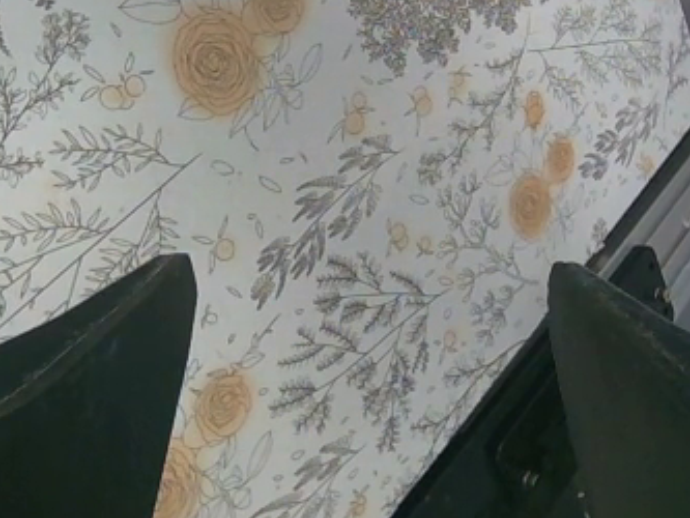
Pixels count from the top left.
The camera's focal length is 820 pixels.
In the comparison between point x=108, y=54 and point x=5, y=456, the closer to the camera is point x=5, y=456.
The distance from the camera to point x=655, y=193 is 566mm.
Along the camera's viewing axis, point x=315, y=133 is 364mm out.
From the lens, point x=678, y=226 is about 589mm away.
